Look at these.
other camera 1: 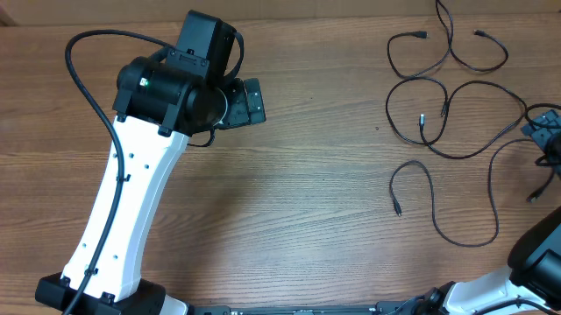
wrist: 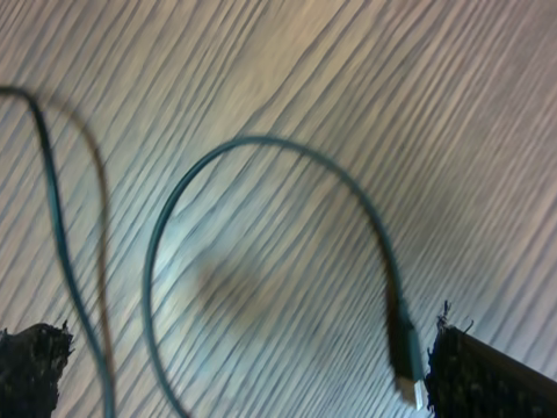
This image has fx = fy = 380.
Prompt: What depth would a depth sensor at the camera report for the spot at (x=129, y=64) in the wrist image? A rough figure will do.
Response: 20cm

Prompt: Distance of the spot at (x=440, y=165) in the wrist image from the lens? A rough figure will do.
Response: 20cm

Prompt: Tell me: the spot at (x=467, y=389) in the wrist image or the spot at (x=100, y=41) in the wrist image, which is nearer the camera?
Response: the spot at (x=467, y=389) in the wrist image

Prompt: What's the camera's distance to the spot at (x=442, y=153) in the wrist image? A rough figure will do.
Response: 20cm

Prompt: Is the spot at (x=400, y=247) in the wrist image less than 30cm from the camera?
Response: yes

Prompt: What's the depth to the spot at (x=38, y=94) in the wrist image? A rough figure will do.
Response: 20cm

